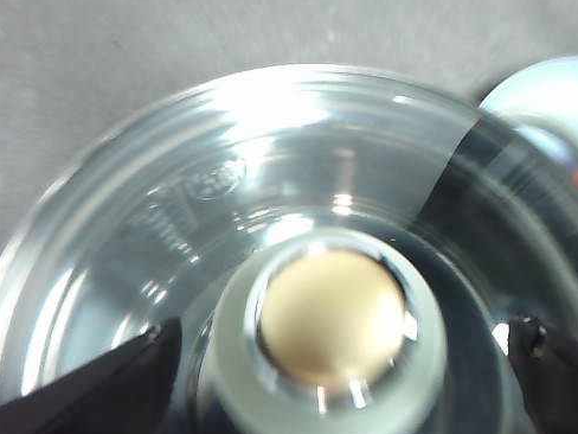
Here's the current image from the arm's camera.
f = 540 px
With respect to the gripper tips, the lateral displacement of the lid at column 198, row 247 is 2.7 in to the left.
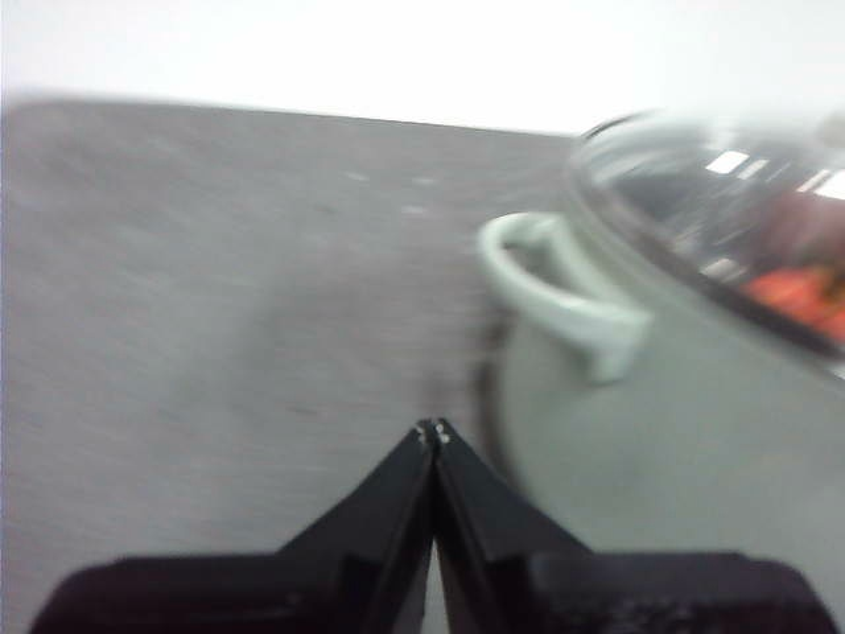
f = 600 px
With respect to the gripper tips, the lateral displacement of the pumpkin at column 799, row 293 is 6.1 in to the right.
